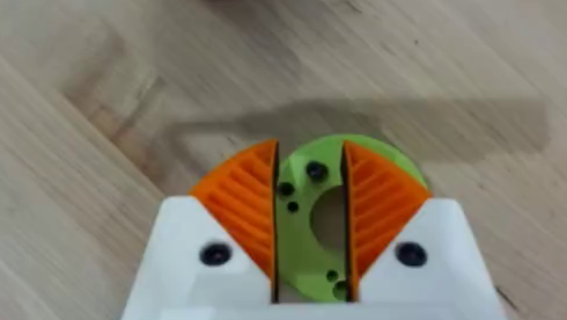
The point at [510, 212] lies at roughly 224 mm from the camera.
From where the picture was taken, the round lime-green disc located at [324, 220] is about 211 mm away.
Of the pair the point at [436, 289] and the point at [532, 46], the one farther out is the point at [532, 46].
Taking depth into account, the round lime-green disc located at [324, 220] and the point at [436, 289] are 94 mm apart.
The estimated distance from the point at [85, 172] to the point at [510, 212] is 235 mm.
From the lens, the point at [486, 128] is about 223 mm away.
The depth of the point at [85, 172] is 242 mm.
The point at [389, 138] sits 227 mm from the camera.
